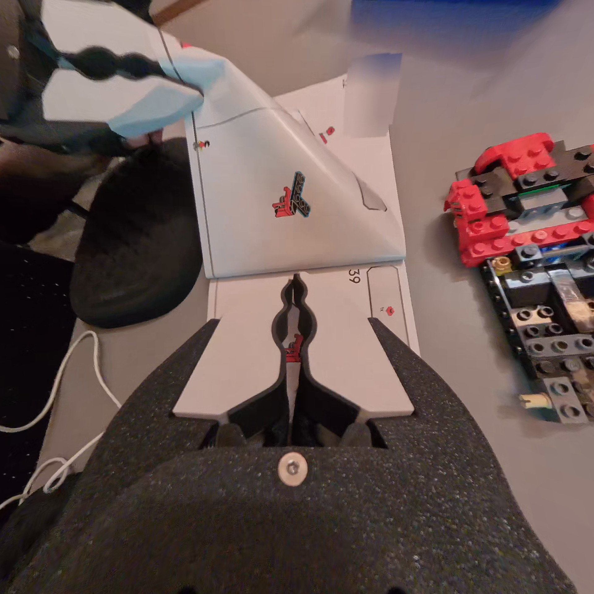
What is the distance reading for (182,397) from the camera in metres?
0.067

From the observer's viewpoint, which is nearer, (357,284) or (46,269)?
(357,284)

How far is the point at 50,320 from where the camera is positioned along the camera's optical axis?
0.678 ft

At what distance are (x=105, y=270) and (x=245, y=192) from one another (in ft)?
0.462

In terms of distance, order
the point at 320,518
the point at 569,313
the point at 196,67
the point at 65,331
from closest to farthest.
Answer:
1. the point at 320,518
2. the point at 569,313
3. the point at 196,67
4. the point at 65,331

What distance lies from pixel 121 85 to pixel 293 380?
191 millimetres

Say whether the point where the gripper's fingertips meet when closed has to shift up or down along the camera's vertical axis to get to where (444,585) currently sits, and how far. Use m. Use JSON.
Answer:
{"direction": "down", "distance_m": 0.053}

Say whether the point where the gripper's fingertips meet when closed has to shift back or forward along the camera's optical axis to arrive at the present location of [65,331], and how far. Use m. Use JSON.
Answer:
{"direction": "forward", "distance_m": 0.069}

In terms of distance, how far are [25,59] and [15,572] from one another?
287mm

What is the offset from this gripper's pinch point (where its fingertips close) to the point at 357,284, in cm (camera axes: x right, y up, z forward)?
(3.7, -0.2, 0.5)

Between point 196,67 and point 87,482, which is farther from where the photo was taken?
point 196,67

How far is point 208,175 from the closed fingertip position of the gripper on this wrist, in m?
0.085

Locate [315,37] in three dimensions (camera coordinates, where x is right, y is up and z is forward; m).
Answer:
(0.019, 0.264, 0.254)

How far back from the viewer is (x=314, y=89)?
0.740 feet

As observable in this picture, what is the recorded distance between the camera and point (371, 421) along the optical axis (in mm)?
62

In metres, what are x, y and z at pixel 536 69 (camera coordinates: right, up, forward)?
(0.155, 0.147, 0.161)

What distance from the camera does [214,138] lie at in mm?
148

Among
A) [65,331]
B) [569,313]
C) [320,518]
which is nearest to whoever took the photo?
[320,518]

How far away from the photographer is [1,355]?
175mm

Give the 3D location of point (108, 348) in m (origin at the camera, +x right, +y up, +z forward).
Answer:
(-0.149, -0.041, 0.197)

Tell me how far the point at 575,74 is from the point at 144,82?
25.4 cm

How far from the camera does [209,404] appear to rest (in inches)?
2.58

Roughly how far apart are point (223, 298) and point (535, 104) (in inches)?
9.16

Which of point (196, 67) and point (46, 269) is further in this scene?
point (46, 269)

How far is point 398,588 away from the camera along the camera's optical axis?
0.121 ft

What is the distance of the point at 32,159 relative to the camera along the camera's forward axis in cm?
22.4

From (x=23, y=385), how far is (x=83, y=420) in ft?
0.170
